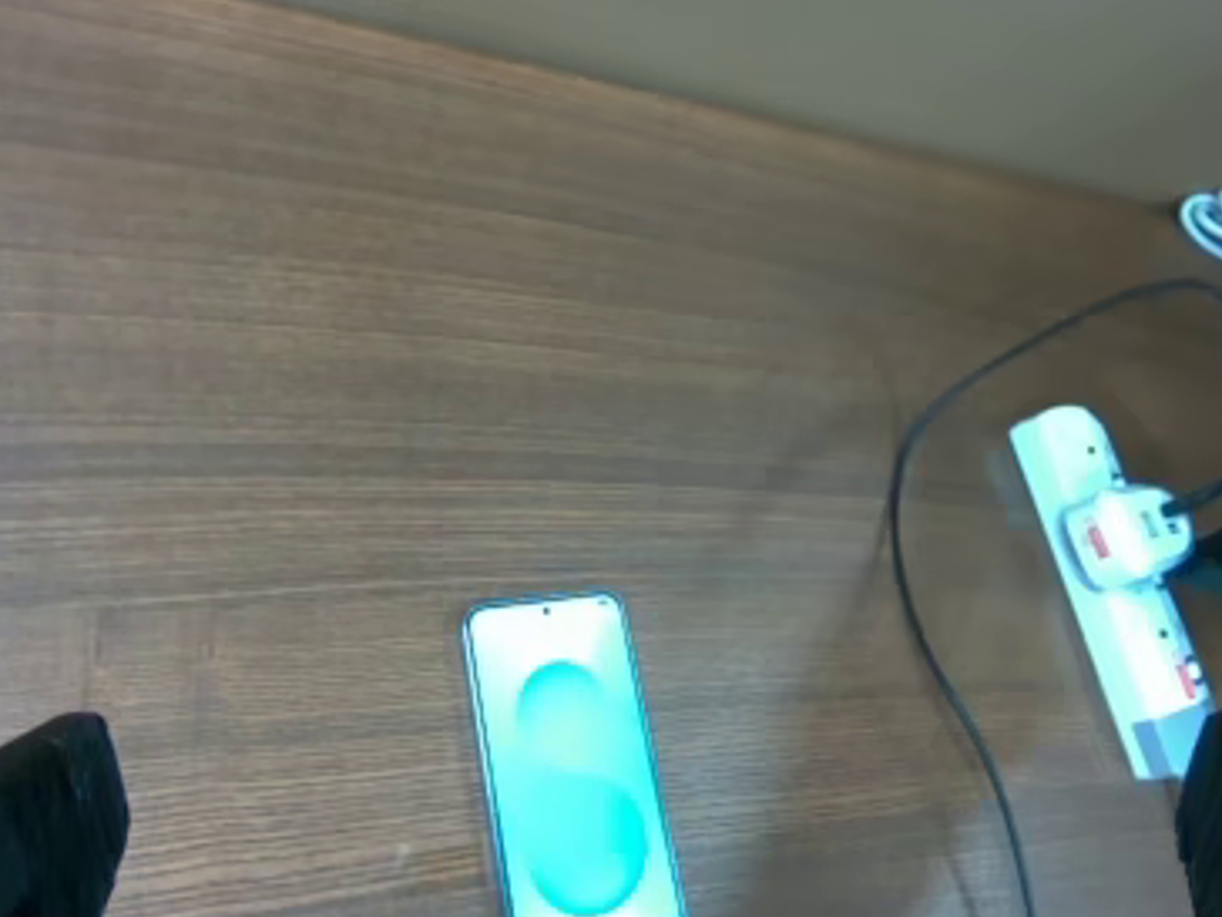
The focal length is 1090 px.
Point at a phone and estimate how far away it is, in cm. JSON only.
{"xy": [595, 905], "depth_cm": 40.7}
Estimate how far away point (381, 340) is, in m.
0.468
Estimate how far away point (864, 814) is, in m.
0.486
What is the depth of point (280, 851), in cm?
37.0
